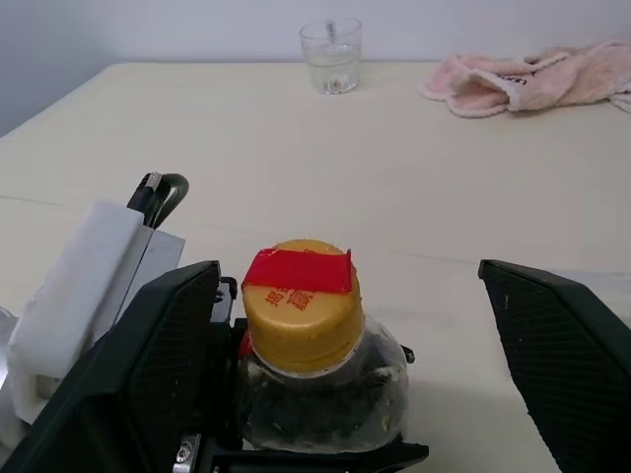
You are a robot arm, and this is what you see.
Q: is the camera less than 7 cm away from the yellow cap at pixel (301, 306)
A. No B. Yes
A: A.
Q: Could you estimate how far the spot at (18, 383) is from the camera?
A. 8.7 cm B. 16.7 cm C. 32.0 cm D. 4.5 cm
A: A.
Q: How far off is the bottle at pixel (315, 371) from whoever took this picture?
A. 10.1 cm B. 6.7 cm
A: A.
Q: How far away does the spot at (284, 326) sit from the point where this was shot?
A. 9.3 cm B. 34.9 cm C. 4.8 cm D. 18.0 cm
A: A.
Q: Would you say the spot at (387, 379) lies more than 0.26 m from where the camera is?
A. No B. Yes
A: A.
